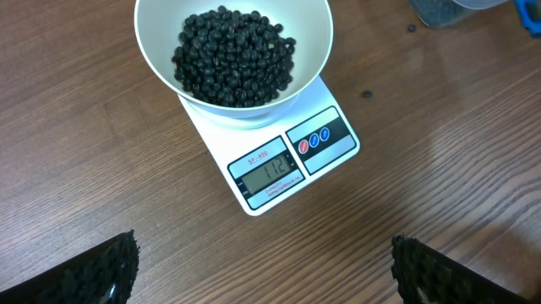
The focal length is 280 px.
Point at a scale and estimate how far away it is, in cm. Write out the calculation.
Position in the image: (275, 150)
Edge pixels: (215, 158), (330, 92)
Size in pixels = sqrt((330 - 215)^2 + (158 - 92)^2) = 133 px
Real size: about 15.0 cm
Distance = focal length * real size / size in pixels = 280 * 15.0 / 133 = 31.6 cm
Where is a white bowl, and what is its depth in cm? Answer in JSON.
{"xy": [303, 15], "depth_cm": 27.6}
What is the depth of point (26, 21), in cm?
31.3
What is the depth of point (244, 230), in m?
0.296
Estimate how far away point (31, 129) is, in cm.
28.9
